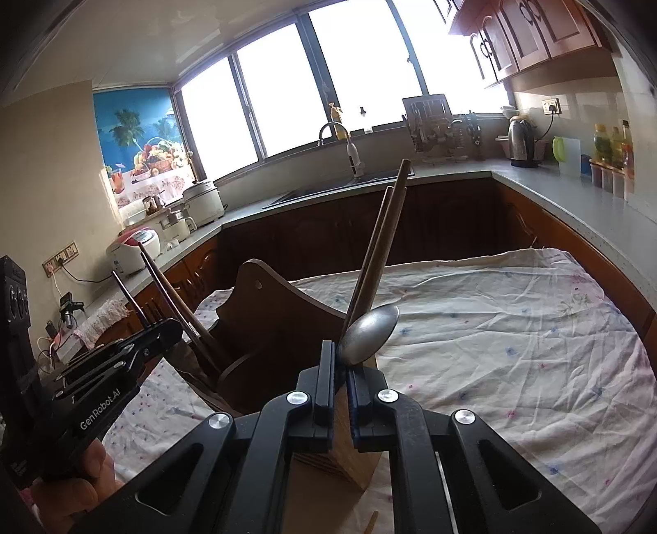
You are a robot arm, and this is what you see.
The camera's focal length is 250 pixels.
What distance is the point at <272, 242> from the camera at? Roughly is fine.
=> 131 cm.
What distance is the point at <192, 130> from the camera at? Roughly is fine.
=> 177 cm.
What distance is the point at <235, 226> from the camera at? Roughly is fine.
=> 132 cm.
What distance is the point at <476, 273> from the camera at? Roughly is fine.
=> 36 cm.
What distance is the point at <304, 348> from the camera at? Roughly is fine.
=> 16 cm.
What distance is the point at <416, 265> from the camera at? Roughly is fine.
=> 42 cm.
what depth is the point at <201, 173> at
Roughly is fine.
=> I'd estimate 196 cm.
